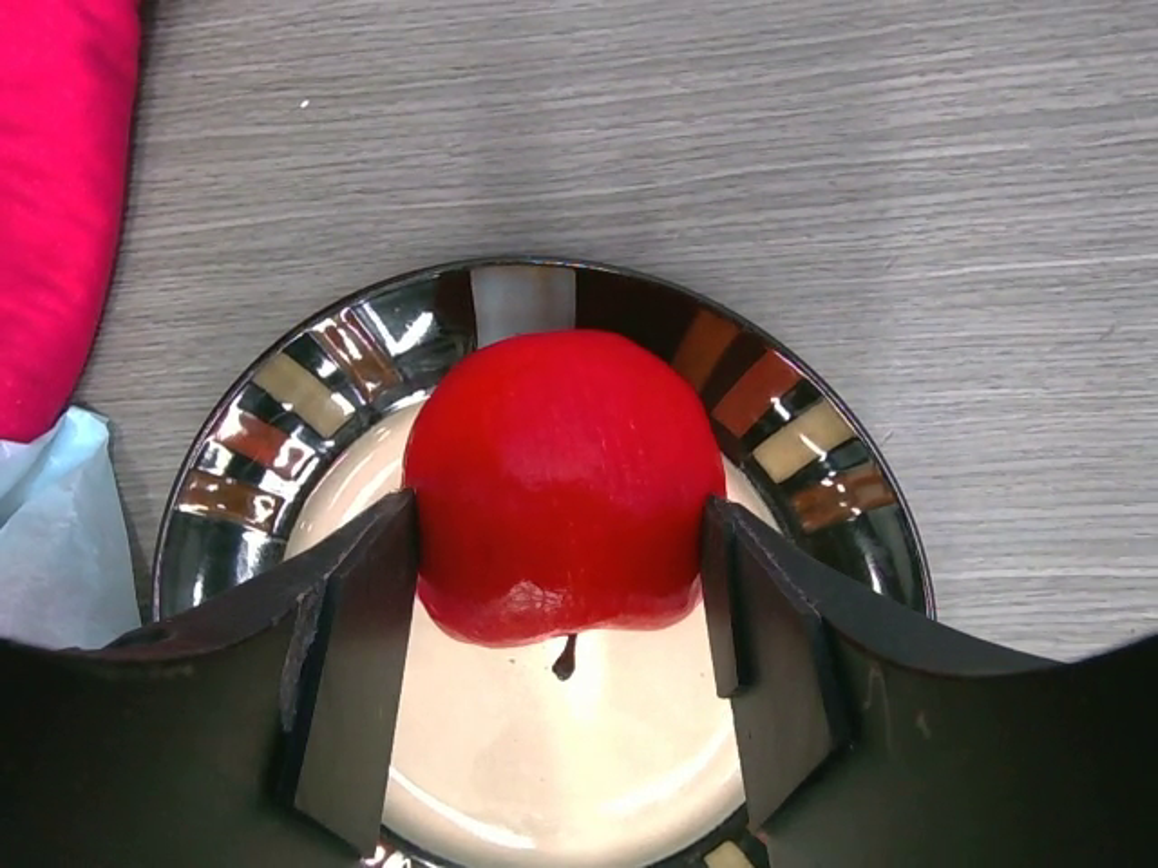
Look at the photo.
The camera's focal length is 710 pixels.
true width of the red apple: 6.4 centimeters.
